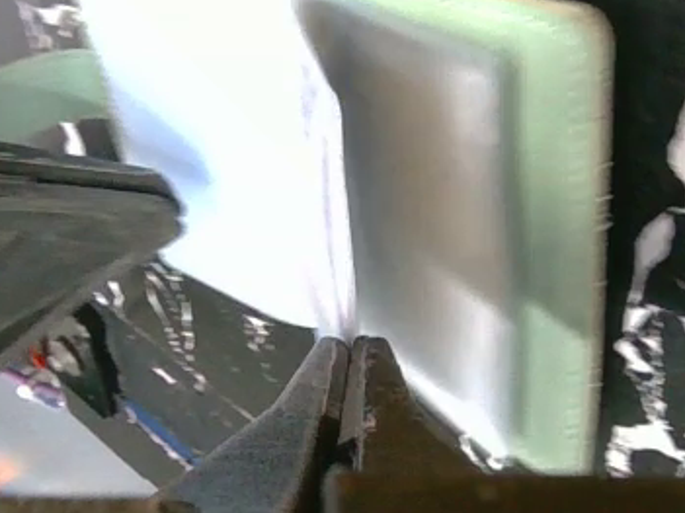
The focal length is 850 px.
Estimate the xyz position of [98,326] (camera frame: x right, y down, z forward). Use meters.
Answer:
(-0.104, 0.030, 0.368)

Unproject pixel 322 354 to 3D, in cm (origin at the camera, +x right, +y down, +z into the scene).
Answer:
(-0.3, 1.5, 13.2)

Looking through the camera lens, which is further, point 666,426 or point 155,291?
point 155,291

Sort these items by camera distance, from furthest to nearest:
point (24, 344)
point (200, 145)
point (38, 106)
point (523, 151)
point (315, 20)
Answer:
point (38, 106) → point (200, 145) → point (24, 344) → point (315, 20) → point (523, 151)

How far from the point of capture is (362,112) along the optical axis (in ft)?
0.578

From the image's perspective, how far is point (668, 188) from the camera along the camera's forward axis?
138mm

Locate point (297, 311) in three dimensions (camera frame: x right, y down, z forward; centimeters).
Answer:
(-1.2, 1.5, 23.3)

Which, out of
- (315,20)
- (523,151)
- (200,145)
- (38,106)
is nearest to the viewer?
(523,151)

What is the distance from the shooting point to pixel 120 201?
7.74 inches

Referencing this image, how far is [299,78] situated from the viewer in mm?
185

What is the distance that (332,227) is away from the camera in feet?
0.649

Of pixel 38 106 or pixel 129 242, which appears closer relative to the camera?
pixel 129 242

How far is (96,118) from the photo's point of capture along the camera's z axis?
0.262 meters

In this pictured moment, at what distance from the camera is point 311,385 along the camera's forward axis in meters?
0.117

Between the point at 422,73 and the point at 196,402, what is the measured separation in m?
0.212

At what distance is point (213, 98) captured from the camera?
213mm

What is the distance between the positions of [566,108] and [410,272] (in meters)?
0.062

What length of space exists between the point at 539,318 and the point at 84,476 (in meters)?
0.418

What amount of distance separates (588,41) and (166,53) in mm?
121

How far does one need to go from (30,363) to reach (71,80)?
0.265m

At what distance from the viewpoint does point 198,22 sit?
0.662 ft

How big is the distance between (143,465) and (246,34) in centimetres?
28.8

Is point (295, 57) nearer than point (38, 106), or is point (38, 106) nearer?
point (295, 57)
